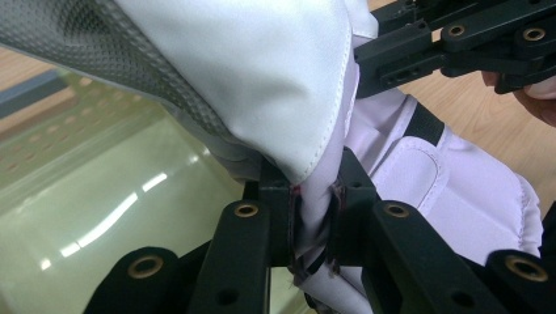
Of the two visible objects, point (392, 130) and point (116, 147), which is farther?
point (116, 147)

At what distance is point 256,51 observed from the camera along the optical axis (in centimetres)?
6.6

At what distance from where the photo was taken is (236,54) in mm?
65

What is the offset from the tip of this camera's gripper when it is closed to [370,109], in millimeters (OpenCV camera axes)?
(33, -30, 19)

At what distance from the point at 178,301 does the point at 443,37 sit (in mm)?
120

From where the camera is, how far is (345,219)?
0.255ft

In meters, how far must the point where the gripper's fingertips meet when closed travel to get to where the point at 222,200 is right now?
0.184

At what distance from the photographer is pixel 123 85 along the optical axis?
79 millimetres

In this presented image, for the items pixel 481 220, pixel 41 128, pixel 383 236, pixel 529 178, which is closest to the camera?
pixel 383 236

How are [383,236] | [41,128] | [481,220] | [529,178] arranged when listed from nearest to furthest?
1. [383,236]
2. [481,220]
3. [41,128]
4. [529,178]

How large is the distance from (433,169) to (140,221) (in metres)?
0.249

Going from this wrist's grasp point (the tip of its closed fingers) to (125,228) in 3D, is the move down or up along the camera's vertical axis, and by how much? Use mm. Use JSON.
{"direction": "down", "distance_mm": 57}

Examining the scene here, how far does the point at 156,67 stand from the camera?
0.223ft

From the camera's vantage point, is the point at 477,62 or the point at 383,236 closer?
the point at 383,236

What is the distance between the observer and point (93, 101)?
0.834 feet

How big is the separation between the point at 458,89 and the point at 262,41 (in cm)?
42.0

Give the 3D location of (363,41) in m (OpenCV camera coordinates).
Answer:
(0.037, -0.050, 0.123)

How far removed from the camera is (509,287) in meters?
0.051

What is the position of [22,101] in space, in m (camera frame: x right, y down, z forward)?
(-0.191, -0.042, 0.212)

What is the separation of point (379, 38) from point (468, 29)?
0.100ft

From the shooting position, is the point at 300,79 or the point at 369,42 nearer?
the point at 300,79

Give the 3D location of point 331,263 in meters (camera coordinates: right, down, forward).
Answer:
(0.016, 0.032, 0.085)

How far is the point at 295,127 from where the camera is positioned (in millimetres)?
75

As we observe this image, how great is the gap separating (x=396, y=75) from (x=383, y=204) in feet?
0.229

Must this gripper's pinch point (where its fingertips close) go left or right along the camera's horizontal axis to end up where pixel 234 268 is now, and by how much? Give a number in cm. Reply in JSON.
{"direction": "left", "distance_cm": 1.8}

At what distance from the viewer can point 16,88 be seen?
0.684 ft
